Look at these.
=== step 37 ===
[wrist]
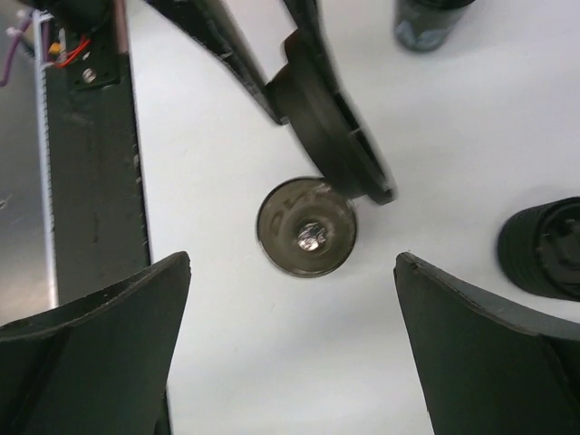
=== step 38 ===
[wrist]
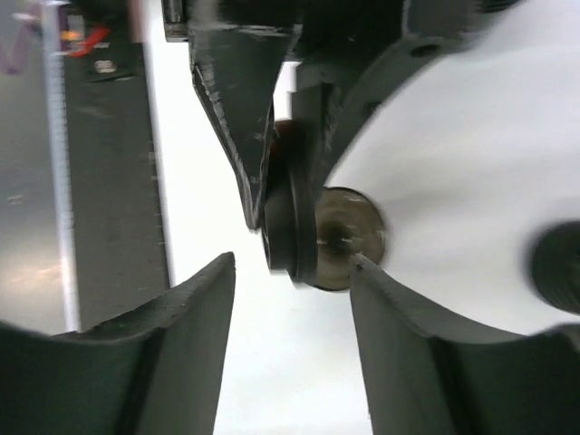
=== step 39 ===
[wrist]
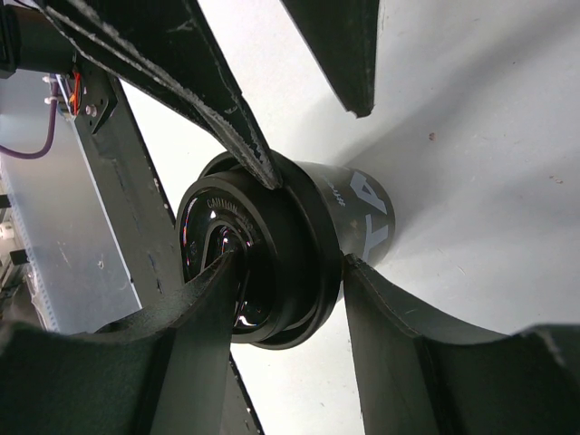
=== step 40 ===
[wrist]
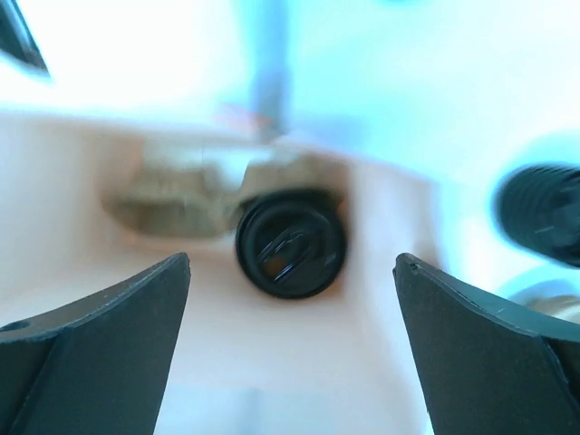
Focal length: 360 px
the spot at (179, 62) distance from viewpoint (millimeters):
361
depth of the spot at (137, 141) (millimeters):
375
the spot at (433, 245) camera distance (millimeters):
391
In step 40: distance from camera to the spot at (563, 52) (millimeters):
356
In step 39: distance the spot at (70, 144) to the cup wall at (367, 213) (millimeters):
475
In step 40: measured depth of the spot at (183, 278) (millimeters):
141
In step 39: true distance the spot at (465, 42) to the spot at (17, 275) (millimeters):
890
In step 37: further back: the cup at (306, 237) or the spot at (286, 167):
spot at (286, 167)
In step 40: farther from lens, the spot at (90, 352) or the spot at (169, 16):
spot at (169, 16)
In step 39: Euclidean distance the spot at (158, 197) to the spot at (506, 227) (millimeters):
310
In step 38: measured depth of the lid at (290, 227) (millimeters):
159
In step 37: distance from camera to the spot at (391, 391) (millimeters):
365
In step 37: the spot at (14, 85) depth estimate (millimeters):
472
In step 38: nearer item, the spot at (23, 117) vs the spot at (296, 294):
spot at (296, 294)
